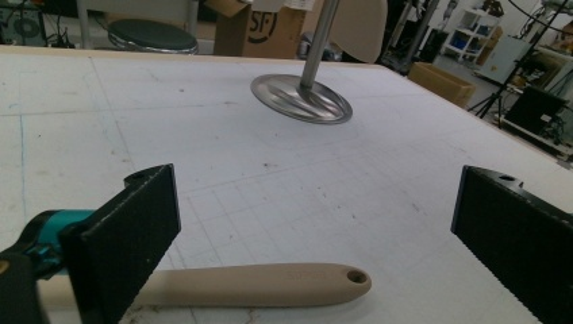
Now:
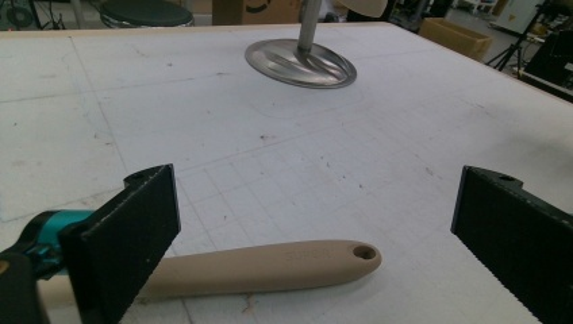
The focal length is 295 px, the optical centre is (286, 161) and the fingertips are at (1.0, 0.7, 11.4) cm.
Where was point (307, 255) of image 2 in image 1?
[305, 275]
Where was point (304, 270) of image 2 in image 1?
[303, 289]
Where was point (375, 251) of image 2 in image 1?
[365, 276]
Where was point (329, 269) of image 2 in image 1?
[325, 289]
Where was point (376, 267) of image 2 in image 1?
[366, 291]
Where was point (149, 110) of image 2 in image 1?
[162, 131]
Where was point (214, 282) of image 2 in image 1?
[222, 295]
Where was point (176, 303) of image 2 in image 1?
[185, 312]
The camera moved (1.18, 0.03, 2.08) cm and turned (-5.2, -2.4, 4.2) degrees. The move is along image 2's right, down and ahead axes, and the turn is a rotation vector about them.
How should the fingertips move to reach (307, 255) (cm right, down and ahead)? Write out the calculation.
In image 1: (305, 275)
Lens distortion: small
Corrected for the turn = (305, 275) rotated by (5.2, 2.4, -4.2) degrees = (324, 244)
Parallax in x = 324 - 307 = 17 px
Pixels from centre = 324 - 286 = 38 px
Depth = (focal length · move right - pixels from centre · move ahead) / parallax = (295 · 1.18 - 38 · 2.08) / 17 = (348.1 - 79.04) / 17 = 269.06 / 17 = 15.8 cm
Right of the camera = (x - centre x) · depth / focal length = (307 - 286) · 15.8 / 295 = 1.1 cm
Down from the camera = (y - centre y) · depth / focal length = (255 - 161) · 15.8 / 295 = 5.0 cm
Offset = (right, down, depth) - fingertips = (1.1, 5.0, 15.8) - (1.0, 0.7, 11.4) = (0.1, 4.3, 4.4) cm
Between the fingers? no
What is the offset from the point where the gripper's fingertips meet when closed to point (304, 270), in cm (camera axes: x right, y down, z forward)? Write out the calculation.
In image 1: (303, 289)
Lens distortion: small
Corrected for the turn = (303, 289) rotated by (5.2, 2.4, -4.2) degrees = (323, 257)
Parallax in x = 323 - 304 = 19 px
Pixels from centre = 323 - 286 = 37 px
Depth = (focal length · move right - pixels from centre · move ahead) / parallax = (295 · 1.18 - 37 · 2.08) / 19 = (348.1 - 76.96) / 19 = 271.14 / 19 = 14.3 cm
Right of the camera = (x - centre x) · depth / focal length = (304 - 286) · 14.3 / 295 = 0.9 cm
Down from the camera = (y - centre y) · depth / focal length = (270 - 161) · 14.3 / 295 = 5.3 cm
Offset = (right, down, depth) - fingertips = (0.9, 5.3, 14.3) - (1.0, 0.7, 11.4) = (-0.1, 4.6, 2.9) cm
Between the fingers? no
